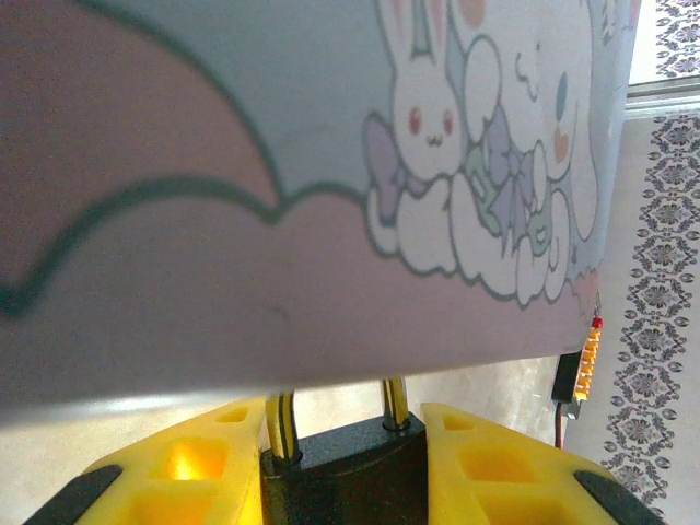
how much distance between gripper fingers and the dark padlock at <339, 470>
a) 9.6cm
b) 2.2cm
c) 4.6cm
b
